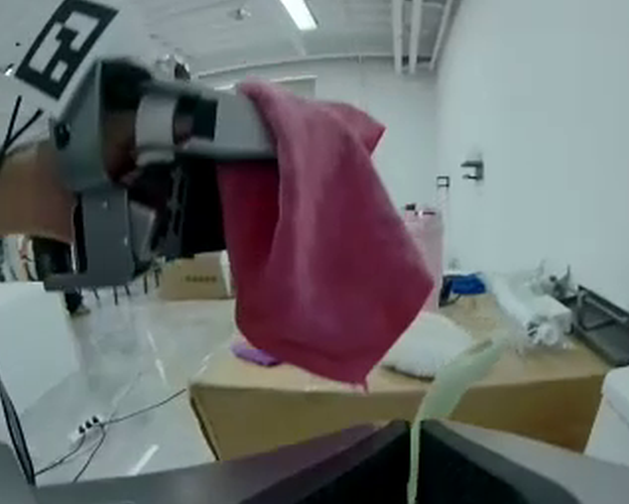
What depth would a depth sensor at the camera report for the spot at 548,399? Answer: about 0.33 metres
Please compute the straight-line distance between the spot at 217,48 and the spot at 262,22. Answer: about 0.89 metres
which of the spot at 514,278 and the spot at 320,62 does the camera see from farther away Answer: the spot at 320,62
